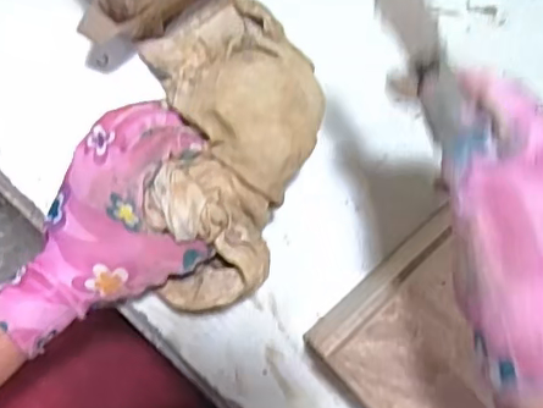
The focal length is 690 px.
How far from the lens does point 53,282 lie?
0.40m

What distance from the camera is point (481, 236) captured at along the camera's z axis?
296 millimetres

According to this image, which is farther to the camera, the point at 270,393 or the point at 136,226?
the point at 270,393

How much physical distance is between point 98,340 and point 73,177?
247 mm

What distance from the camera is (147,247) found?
395mm

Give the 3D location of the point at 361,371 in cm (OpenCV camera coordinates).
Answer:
(5.2, 10.0, 41.5)

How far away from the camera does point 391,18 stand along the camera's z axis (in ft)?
1.05

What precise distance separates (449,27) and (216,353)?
281mm

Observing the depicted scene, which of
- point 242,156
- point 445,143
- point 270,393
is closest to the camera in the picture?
point 445,143

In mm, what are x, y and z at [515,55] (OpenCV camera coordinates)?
(172, -106, 510)

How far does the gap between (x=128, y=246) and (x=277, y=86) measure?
127mm

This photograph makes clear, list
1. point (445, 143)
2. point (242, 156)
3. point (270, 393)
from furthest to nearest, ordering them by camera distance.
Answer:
point (270, 393) > point (242, 156) > point (445, 143)

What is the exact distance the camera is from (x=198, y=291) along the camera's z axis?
1.407ft

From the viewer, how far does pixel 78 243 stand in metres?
0.40

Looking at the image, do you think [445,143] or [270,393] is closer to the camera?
[445,143]

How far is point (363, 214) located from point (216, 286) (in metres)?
0.12

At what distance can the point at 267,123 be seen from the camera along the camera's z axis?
403mm

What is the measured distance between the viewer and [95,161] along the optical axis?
40.3cm

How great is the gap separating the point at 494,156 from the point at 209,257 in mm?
179

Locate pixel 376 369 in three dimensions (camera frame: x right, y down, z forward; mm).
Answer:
(61, 99, 417)

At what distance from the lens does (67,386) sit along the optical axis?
525 mm

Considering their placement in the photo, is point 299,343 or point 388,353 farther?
point 299,343

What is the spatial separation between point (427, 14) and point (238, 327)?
0.24 meters
